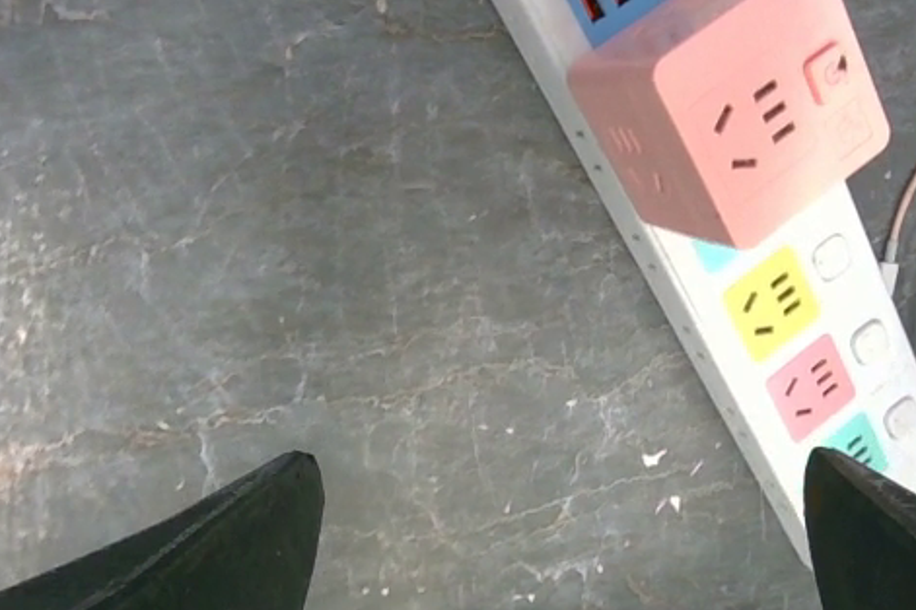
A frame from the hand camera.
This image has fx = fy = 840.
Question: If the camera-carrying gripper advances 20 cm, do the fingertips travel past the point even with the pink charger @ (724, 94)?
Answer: yes

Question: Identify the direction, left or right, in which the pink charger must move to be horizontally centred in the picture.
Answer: left

